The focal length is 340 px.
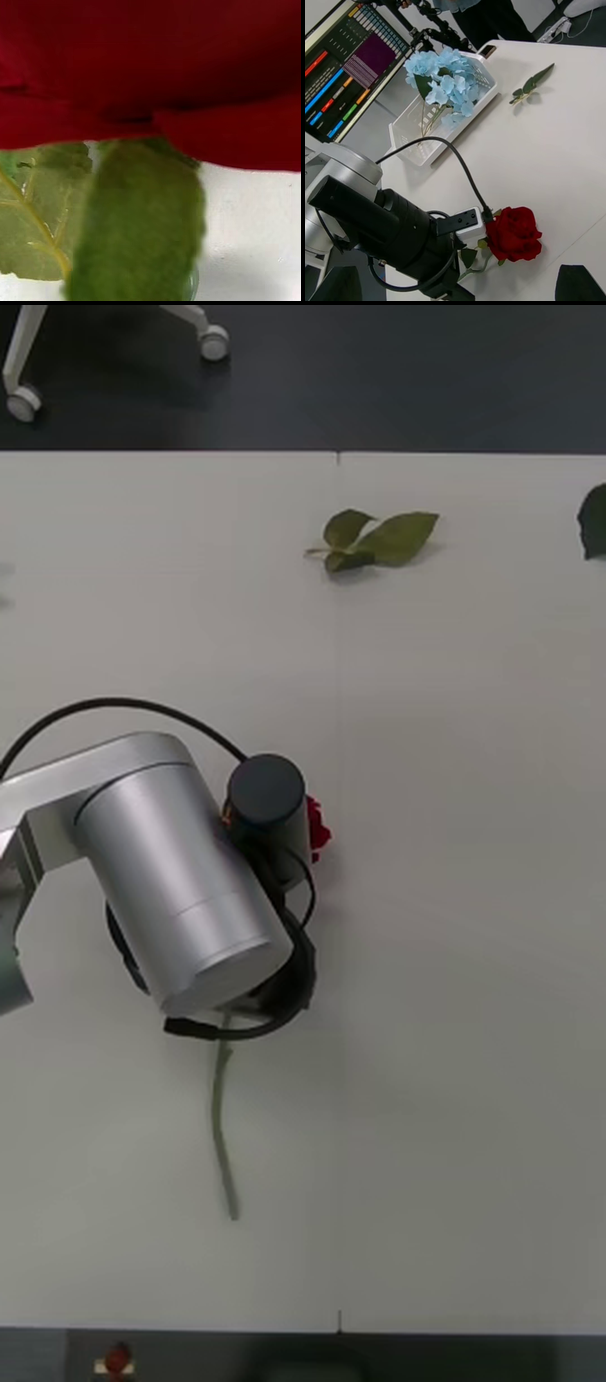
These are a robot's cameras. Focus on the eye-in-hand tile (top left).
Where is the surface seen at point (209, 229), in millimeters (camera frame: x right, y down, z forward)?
(18, 24, 99)

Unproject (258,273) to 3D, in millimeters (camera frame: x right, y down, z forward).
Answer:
(35, 39, 103)

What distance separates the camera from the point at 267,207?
3.82 inches

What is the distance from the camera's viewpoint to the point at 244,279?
0.340ft

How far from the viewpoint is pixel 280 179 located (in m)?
0.10

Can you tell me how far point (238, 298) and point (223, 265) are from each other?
14mm

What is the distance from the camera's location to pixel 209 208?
0.319 ft

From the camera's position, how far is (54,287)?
104 mm

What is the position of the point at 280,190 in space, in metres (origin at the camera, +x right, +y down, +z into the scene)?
(0.038, 0.012, 0.096)

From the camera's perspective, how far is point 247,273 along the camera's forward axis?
10.3 cm

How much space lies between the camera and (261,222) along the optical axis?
9.8cm

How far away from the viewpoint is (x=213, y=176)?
0.310 feet

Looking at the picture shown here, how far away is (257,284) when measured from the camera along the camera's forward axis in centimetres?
10.4
